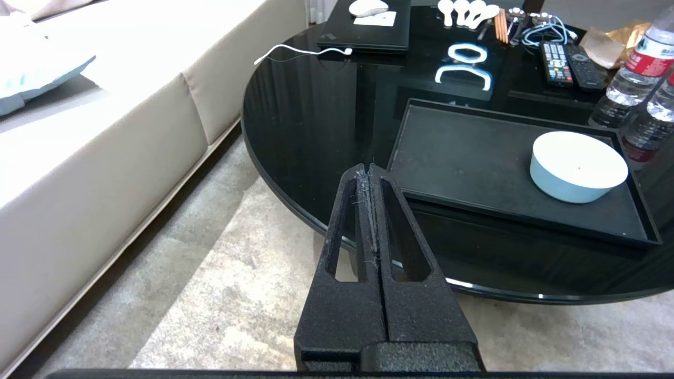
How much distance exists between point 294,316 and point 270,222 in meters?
0.303

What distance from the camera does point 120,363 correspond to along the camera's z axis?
2.552 feet

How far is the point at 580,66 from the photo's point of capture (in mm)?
739

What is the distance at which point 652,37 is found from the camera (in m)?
0.591

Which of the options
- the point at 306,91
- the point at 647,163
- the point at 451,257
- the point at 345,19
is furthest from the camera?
the point at 345,19

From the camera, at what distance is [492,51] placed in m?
0.842

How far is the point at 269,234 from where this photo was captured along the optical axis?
1.002 meters

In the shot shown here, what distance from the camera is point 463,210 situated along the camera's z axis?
48.2 cm

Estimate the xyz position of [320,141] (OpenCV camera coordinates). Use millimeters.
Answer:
(-26, -95, 600)

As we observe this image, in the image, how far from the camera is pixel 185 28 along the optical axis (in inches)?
40.22

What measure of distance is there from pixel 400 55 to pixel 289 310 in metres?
0.675

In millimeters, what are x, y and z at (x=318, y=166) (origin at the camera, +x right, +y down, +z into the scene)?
(-28, -48, 556)

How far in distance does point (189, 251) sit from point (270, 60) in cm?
56.2

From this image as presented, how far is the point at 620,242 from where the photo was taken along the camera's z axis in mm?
434

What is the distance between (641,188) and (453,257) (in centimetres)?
33.5

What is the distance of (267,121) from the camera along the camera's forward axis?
25.34 inches

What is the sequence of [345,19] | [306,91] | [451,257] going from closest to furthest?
1. [451,257]
2. [306,91]
3. [345,19]

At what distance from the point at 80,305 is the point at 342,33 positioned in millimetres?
954

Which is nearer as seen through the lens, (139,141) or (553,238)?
(553,238)

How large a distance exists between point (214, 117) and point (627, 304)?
1.218 meters

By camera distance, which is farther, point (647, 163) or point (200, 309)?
point (200, 309)

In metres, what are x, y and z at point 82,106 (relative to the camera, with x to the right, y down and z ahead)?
(-0.531, -0.189, 0.720)

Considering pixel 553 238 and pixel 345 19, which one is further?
pixel 345 19
